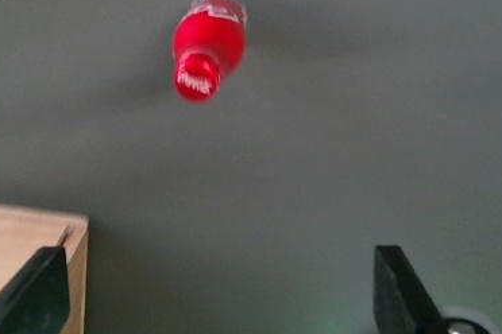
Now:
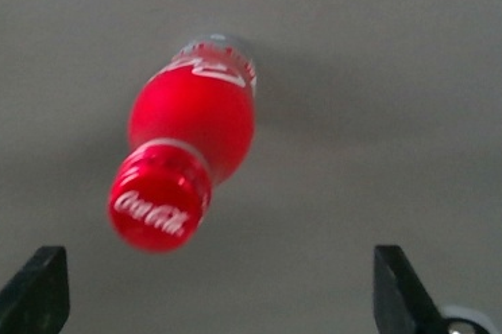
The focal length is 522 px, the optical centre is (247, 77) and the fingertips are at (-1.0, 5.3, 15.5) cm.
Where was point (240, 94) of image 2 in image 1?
[237, 28]
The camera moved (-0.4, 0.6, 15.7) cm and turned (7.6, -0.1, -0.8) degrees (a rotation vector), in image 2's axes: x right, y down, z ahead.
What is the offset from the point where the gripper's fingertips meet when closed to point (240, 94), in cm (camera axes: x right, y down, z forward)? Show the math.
In image 1: (237, 28)
Lens distortion: small
Corrected for the turn = (237, 28) rotated by (-7.6, 0.1, 0.8) degrees = (238, 97)
Disparity in y = 97 - 94 = 3 px, too small to triangulate
Estimated depth ≈ 21.3 cm
Right of the camera = (x - centre x) · depth / focal length = (240 - 247) · 21.3 / 522 = -0.3 cm
Down from the camera = (y - centre y) · depth / focal length = (94 - 77) · 21.3 / 522 = 0.7 cm
Offset = (right, down, depth) - fingertips = (-0.3, 0.7, 21.3) - (-1.0, 5.3, 15.5) = (0.7, -4.6, 5.8) cm
Between the fingers? no
